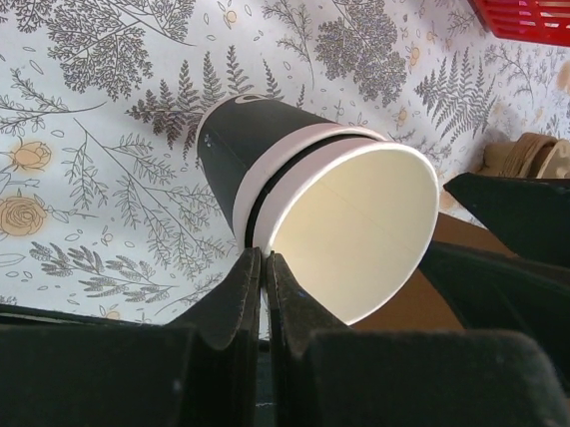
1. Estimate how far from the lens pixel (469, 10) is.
Around 0.411 m.
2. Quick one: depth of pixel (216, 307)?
That's 0.088 m.
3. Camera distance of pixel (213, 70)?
Depth: 0.277 m.
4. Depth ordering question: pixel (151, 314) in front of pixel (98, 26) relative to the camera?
no
